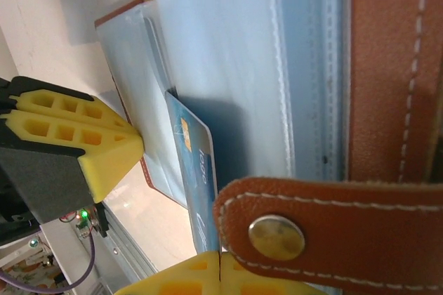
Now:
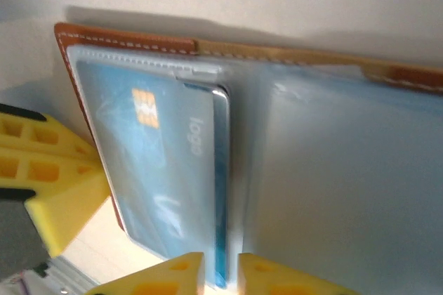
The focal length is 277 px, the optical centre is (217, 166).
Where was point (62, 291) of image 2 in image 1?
[114, 250]
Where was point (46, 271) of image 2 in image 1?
[106, 232]
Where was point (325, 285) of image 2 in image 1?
on the gripper
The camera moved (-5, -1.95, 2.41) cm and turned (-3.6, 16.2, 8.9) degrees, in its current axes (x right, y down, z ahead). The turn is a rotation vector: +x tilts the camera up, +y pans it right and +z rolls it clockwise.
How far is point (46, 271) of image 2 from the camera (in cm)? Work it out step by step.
Same point in image 1: (106, 232)
Lens distortion: small
Without the rotation = (106, 232) rotated by (3.6, -16.2, -8.9) degrees = (17, 249)
Disparity in x = 17 - 46 = -29 px
Pixels from centre = 17 - 217 = -200 px
Depth = (focal length * move right - pixels from centre * move ahead) / disparity = (277 * (-5) - (-200) * 2.41) / (-29) = (-1385 - (-482)) / (-29) = -903 / (-29) = 31.1 cm
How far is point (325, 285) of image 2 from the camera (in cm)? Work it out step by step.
Same point in image 1: it moves with the camera, so can't triangulate
Depth ≈ 6.8 cm
